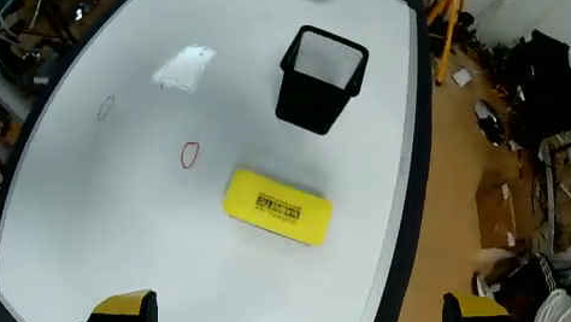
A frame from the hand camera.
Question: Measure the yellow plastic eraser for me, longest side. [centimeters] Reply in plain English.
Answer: 11.0 centimetres, roughly.

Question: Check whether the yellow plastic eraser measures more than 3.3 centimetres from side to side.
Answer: Yes

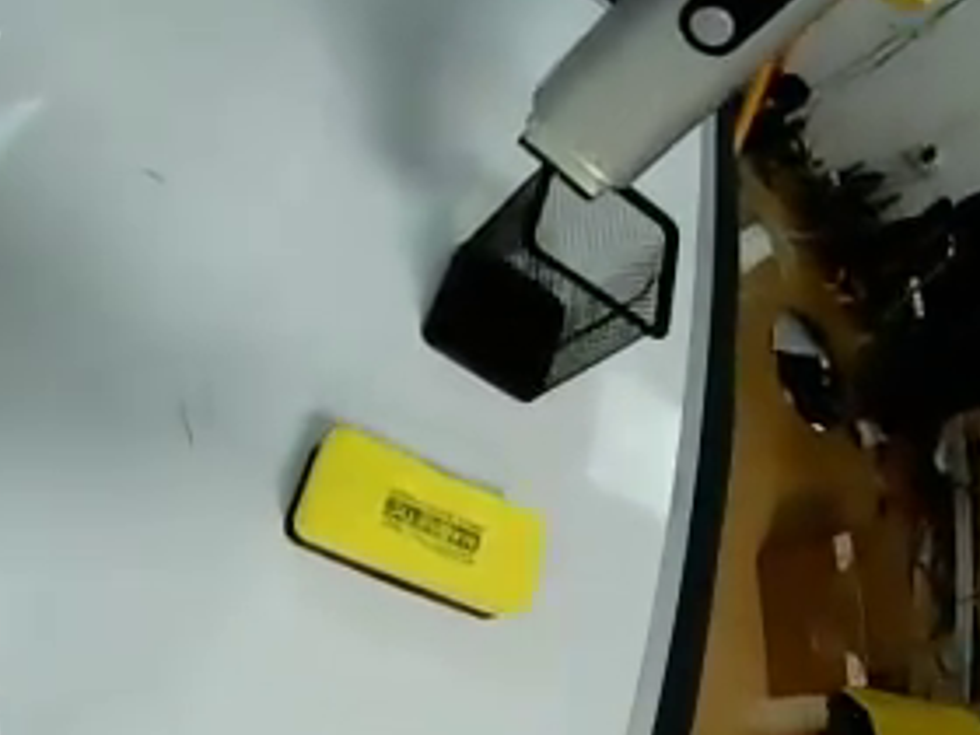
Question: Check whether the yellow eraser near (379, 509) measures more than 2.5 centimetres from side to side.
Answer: Yes

